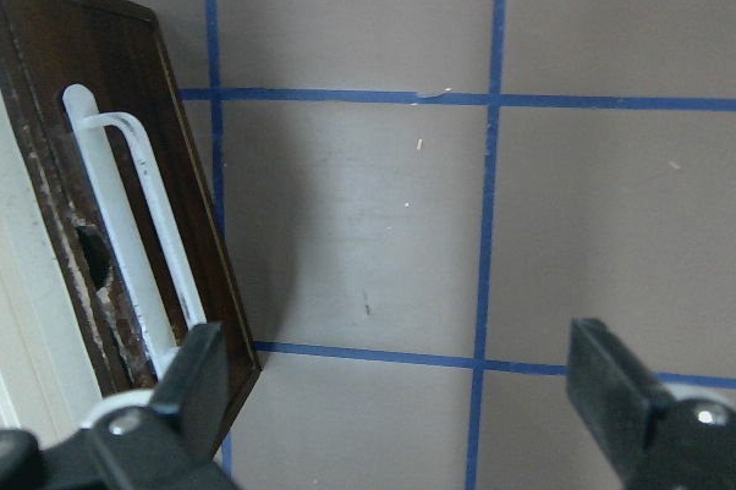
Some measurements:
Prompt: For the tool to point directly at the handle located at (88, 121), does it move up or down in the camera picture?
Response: That's a move up.

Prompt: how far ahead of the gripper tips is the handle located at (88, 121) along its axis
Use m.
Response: About 0.190 m.

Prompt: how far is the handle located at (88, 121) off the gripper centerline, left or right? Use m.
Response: Approximately 0.174 m to the left.

